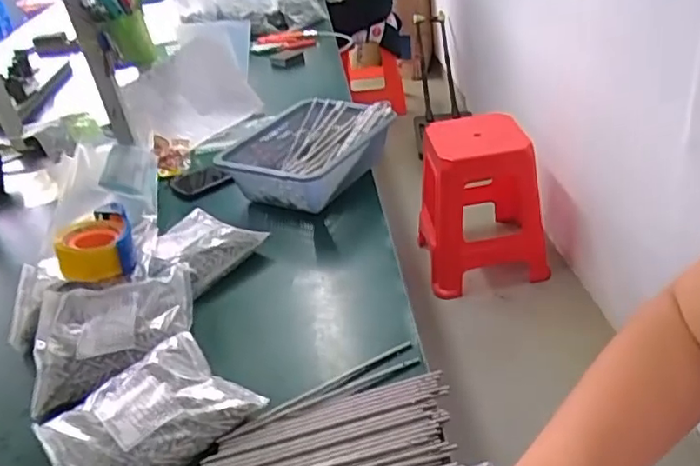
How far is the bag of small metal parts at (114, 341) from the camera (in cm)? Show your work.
Edges: (180, 266), (33, 421)
Real size ≈ 28.5 cm
Size in the image = sqrt((180 - 33)^2 + (421 - 266)^2) = 214 px
Focal length ≈ 590 px
Depth = focal length * real size / size in the image = 590 * 28.5 / 214 = 78.6 cm
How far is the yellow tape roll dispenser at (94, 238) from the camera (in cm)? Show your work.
Edges: (53, 243), (133, 242)
Real size ≈ 12.0 cm
Size in the image = sqrt((133 - 53)^2 + (243 - 242)^2) = 80 px
Depth = focal length * real size / size in the image = 590 * 12.0 / 80 = 88.5 cm
